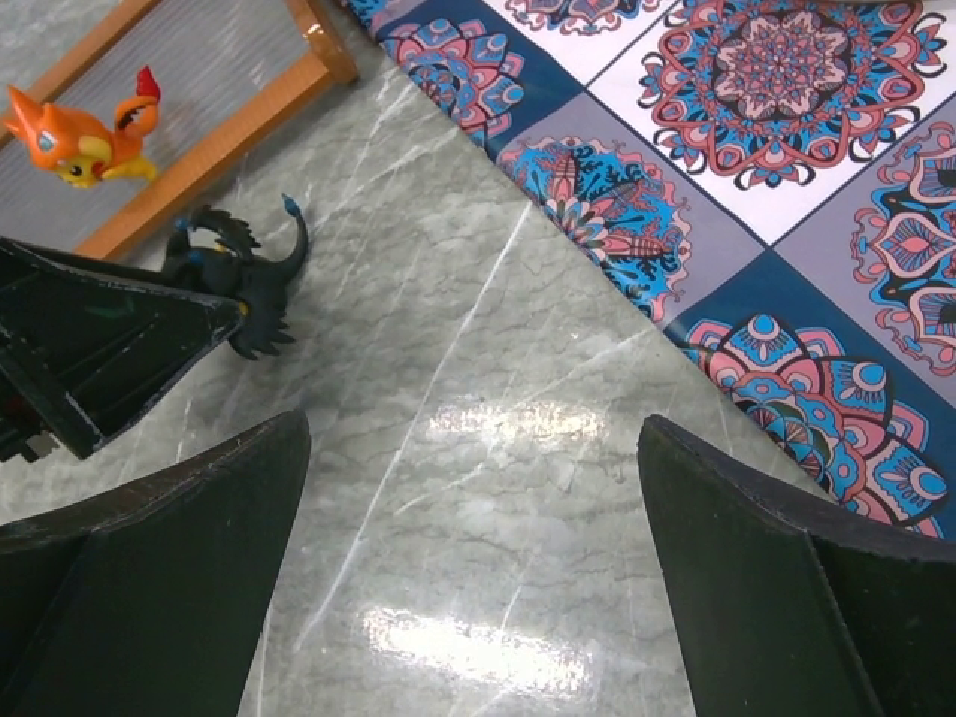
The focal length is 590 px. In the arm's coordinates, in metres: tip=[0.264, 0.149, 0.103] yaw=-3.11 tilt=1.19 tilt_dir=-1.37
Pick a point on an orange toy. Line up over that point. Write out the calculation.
Orange toy: at (67, 142)
Where the gripper would land: (572, 464)
Error right in the image ≈ -0.237 m
Error up in the image ≈ 0.164 m
Image right, in the arm's axes = (cos(yaw), sin(yaw)) = (cos(-3.11), sin(-3.11)) = (-1.000, -0.032)
Image up, in the arm's axes = (-sin(yaw), cos(yaw)) = (0.032, -1.000)
Move = error right × image right + error up × image up = -0.237 × (-1.000, -0.032) + 0.164 × (0.032, -1.000) = (0.242, -0.156) m
Goal = tip + move = (0.264, 0.149) + (0.242, -0.156) = (0.506, -0.007) m
Length of the move = √(0.242² + (-0.156)²) = 0.288 m
Already lined up (within 0.02 m)? 0.288 ≥ 0.02, so no
